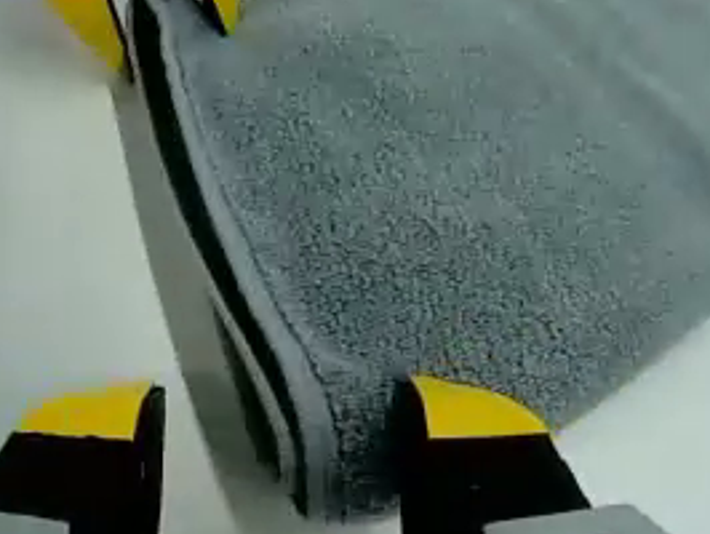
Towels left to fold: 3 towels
Prompt: Depth estimate for the towel seen at [503, 153], please.
Response: 174 mm.

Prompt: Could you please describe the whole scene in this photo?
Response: A grey, fuzzy-textured cloth lies on a white surface, with its layered edge running along the left side. Black and yellow gripper fingers appear at the bottom of the view, and more yellow and black parts are visible at the top left.

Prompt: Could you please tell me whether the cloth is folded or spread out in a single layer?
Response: The cloth is folded, with several layers visible along its edge.

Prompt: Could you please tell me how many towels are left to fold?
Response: There are 3 towels left to fold.

